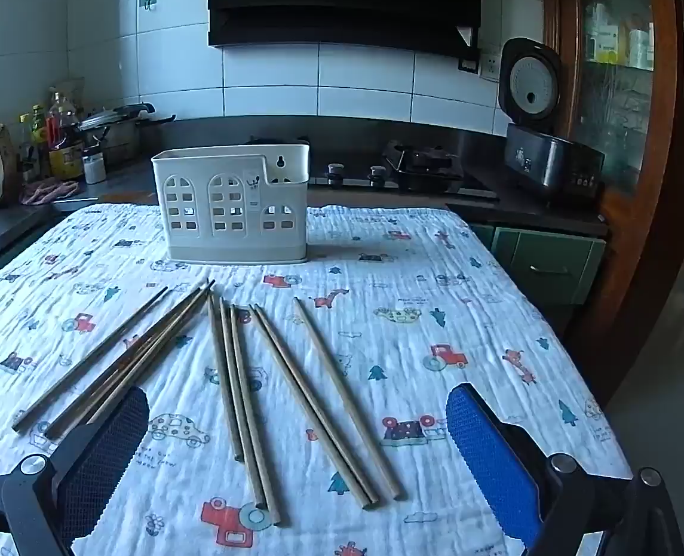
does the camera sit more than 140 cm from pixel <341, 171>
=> no
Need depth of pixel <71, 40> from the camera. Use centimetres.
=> 91.4 cm
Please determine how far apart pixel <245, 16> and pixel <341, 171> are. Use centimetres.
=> 65.6 cm
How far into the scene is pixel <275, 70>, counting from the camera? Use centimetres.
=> 110.5 cm
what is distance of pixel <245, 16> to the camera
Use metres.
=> 0.949 m
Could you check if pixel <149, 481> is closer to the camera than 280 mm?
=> yes
